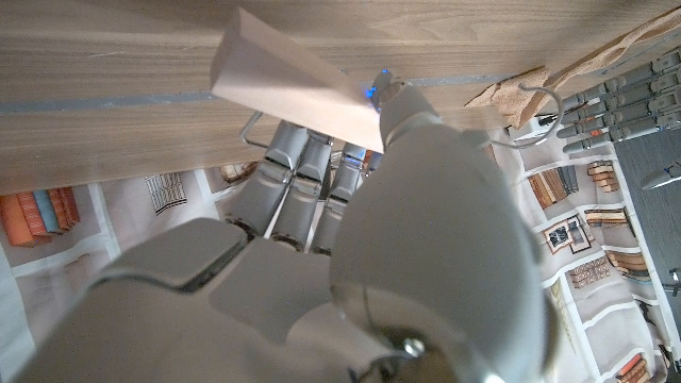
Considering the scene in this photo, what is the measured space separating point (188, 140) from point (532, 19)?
49.7 cm

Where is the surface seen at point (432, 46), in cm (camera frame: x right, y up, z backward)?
(10.8, 17.5, -29.1)

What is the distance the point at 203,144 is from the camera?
39.7 cm

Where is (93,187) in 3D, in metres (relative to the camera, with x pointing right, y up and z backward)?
(-0.476, 0.021, -0.447)

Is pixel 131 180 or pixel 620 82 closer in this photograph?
pixel 620 82

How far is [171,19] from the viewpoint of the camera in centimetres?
18.5

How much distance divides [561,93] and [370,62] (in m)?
0.573

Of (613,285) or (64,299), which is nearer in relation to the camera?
(64,299)

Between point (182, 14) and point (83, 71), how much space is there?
0.114m

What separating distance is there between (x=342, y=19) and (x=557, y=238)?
0.891 m

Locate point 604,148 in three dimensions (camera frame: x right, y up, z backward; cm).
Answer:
(91.0, 16.5, -82.6)

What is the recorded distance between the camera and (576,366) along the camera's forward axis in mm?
693

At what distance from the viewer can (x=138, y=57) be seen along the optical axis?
210mm

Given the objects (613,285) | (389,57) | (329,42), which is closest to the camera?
(329,42)

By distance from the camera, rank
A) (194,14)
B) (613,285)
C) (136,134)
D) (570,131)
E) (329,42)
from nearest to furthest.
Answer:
(194,14) → (329,42) → (136,134) → (570,131) → (613,285)

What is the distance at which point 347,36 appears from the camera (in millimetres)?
244

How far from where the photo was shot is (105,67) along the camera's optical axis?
212mm

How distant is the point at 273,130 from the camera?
406 millimetres

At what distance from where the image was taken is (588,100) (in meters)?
0.342

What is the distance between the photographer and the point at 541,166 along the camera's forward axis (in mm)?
796

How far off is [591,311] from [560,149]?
485 mm

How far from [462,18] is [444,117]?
1.000ft

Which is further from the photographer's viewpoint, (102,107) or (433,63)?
(433,63)
